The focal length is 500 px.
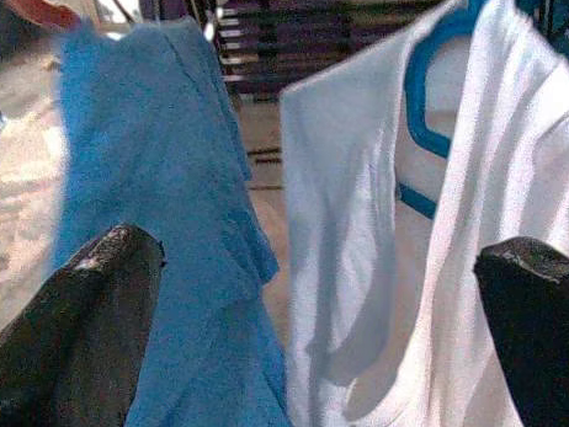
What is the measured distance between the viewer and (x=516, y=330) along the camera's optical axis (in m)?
0.088

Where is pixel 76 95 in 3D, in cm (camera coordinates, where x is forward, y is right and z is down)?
(20.3, -8.4, -4.8)

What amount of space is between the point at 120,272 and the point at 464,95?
0.200 metres

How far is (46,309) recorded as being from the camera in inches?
2.76

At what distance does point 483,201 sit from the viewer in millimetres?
239

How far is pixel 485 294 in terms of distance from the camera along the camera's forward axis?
9.9 centimetres

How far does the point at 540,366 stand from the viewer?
0.081 metres

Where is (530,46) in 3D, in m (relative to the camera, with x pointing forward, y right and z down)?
(0.224, 0.108, -0.073)

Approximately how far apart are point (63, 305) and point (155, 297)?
0.033 meters

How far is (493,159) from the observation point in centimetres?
23.4

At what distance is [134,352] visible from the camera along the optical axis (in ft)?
0.282

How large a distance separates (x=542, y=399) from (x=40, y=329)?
7.8 cm

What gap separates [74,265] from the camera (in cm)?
8.1

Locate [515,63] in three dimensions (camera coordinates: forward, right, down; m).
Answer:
(0.221, 0.101, -0.065)

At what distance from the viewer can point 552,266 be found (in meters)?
0.084
